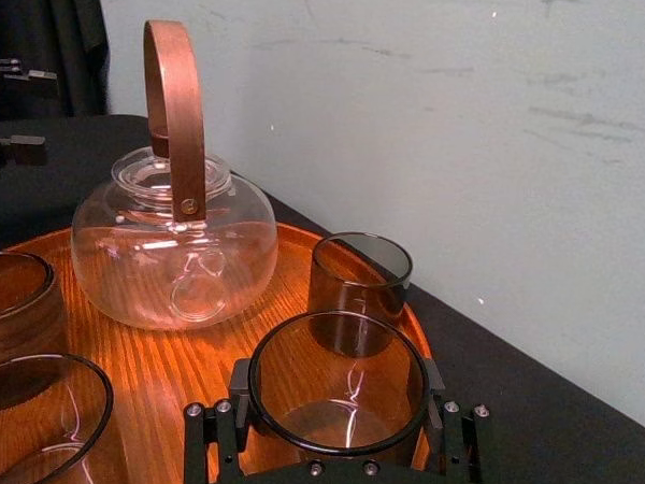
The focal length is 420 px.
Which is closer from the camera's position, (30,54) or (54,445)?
(54,445)

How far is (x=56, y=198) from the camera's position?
0.459 meters

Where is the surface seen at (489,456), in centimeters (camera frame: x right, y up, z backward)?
(5.6, -7.2, -14.0)

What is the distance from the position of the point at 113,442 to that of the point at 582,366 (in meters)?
0.288

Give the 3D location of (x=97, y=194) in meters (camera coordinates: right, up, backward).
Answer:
(-0.157, 0.033, -0.292)

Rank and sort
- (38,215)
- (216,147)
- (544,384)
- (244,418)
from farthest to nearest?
(216,147)
(38,215)
(544,384)
(244,418)

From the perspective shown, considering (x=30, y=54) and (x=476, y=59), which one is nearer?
(x=476, y=59)

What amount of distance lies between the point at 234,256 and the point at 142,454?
124 mm

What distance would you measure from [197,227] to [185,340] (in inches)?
3.18

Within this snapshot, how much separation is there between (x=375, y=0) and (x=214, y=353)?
11.91 inches

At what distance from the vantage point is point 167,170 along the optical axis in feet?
0.919

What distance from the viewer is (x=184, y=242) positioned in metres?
0.261

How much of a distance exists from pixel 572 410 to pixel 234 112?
48.4 centimetres

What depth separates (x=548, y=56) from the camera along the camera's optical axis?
260 mm

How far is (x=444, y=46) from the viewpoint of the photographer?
31.0 centimetres

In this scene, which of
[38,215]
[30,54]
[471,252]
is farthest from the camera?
[30,54]

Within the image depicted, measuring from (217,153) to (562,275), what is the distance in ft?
1.577

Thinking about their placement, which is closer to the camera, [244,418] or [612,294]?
[244,418]

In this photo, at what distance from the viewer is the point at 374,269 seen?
0.308m

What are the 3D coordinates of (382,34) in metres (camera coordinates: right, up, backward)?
(0.049, 0.171, -0.350)

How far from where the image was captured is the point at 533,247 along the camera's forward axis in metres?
0.295

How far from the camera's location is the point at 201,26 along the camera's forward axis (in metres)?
0.565

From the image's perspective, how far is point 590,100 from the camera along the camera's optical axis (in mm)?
248
